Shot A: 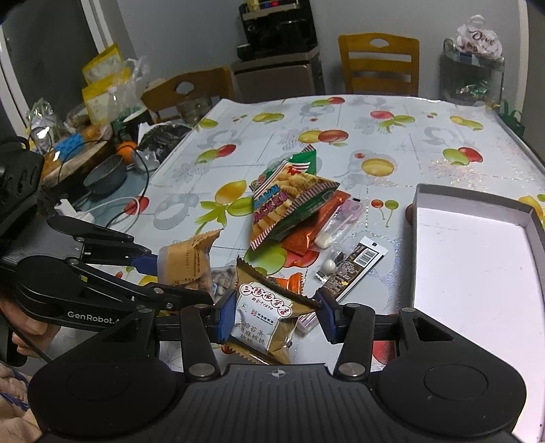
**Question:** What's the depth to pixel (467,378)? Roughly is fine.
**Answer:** approximately 4 cm

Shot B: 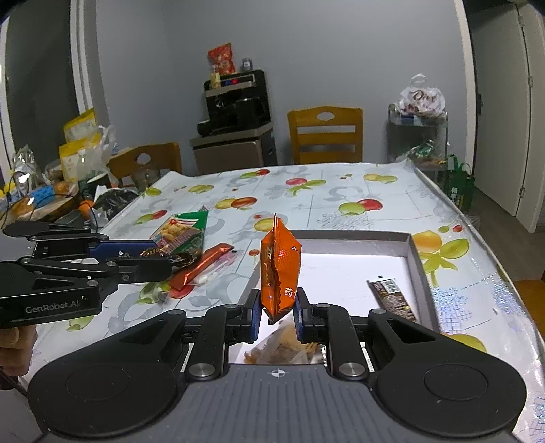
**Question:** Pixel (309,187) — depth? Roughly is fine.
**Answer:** approximately 61 cm

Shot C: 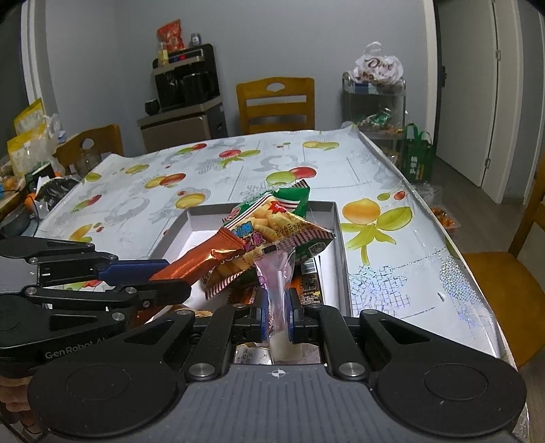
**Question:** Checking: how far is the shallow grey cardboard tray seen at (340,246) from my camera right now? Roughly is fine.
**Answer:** approximately 24 cm

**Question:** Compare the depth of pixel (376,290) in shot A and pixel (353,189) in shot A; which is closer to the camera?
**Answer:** pixel (376,290) in shot A

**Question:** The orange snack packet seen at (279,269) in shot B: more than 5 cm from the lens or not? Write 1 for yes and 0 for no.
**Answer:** 1

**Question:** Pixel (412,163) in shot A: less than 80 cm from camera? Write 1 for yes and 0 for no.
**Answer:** 1

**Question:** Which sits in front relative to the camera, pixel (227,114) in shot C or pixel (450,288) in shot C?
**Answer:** pixel (450,288) in shot C

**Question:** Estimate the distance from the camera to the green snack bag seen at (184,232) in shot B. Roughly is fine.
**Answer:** approximately 33 cm

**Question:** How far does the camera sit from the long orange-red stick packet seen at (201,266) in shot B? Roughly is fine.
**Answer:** approximately 37 cm

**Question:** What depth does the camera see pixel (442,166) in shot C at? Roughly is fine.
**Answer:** approximately 217 cm

